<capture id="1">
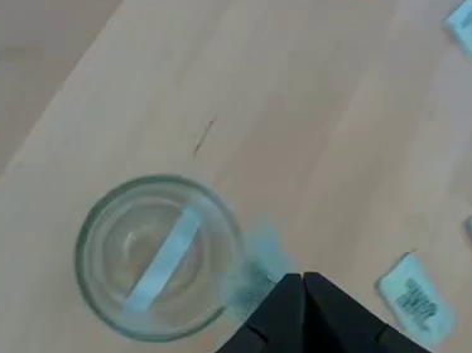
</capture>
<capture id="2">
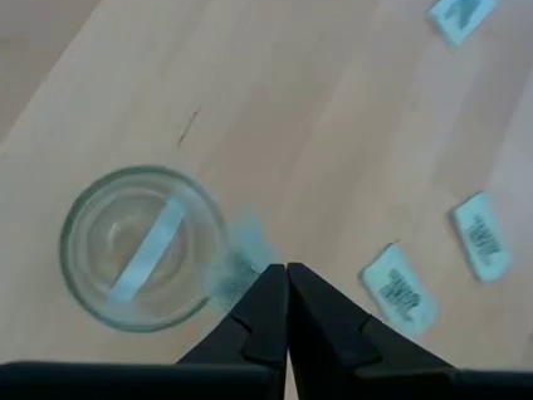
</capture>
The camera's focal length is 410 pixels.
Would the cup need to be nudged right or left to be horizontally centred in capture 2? right
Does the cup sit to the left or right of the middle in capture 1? left
